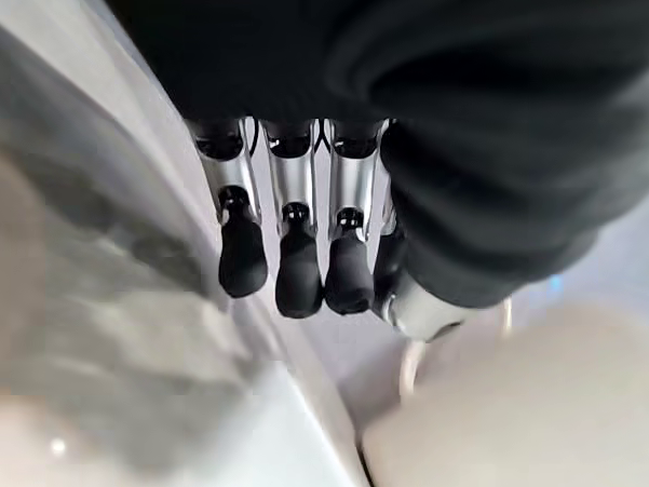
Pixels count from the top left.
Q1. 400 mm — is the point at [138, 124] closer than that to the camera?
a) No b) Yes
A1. b

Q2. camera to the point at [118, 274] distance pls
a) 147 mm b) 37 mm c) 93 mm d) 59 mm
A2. c

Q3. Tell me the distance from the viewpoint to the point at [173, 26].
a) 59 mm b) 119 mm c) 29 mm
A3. a

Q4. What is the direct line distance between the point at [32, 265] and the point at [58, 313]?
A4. 12 mm

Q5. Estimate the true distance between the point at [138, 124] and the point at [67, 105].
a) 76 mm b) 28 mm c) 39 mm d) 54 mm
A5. d

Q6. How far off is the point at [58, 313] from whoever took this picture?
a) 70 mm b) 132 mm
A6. a

